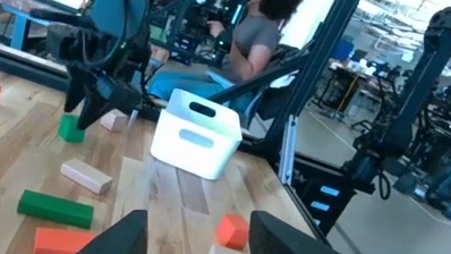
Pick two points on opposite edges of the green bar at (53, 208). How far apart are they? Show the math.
Actual size ≈ 7.5 cm
Opposite edges: (19, 200), (92, 217)
Apparent size = √((92 − 19)² + (217 − 200)²) = 75 px
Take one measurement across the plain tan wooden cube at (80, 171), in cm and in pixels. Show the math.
Actual size ≈ 6.4 cm
Opposite edges: (64, 163), (108, 187)
Apparent size = √((108 − 64)² + (187 − 163)²) = 50 px
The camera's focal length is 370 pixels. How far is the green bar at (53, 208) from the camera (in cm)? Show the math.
Distance from the camera = focal length × actual size ÷ apparent size = 370 × 7.5 ÷ 75 = 37.0 cm
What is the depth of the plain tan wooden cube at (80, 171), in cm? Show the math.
Distance from the camera = focal length × actual size ÷ apparent size = 370 × 6.4 ÷ 50 = 47.4 cm
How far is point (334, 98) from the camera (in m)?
4.14
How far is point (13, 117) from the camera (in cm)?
55.0
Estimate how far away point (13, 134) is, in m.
0.51
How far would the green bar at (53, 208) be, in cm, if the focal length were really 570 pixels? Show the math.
Distance from the camera = focal length × actual size ÷ apparent size = 570 × 7.5 ÷ 75 = 57.0 cm
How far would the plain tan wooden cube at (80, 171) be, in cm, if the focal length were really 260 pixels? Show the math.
Distance from the camera = focal length × actual size ÷ apparent size = 260 × 6.4 ÷ 50 = 33.3 cm
